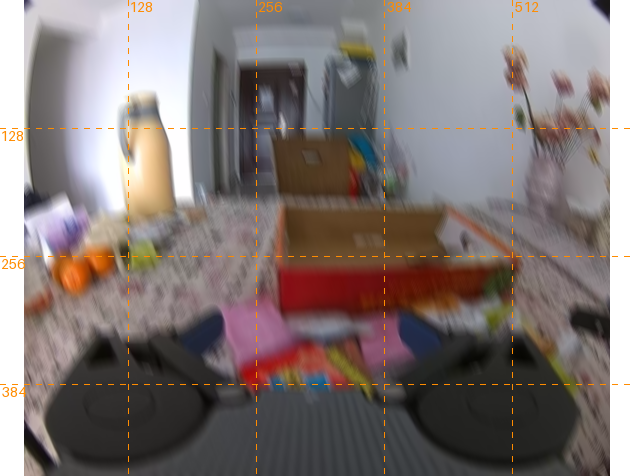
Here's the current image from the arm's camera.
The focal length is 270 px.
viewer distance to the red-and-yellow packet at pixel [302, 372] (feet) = 0.7
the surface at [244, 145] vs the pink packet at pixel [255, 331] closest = pink packet at pixel [255, 331]
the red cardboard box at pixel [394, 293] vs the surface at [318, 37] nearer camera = red cardboard box at pixel [394, 293]
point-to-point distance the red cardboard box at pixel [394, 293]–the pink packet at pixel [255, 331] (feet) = 0.5
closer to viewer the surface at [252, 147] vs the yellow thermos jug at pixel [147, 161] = yellow thermos jug at pixel [147, 161]
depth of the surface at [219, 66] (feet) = 10.7
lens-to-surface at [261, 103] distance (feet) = 14.0
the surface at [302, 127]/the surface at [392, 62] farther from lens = surface at [302, 127]
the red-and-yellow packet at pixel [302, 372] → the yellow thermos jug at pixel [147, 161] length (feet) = 2.0
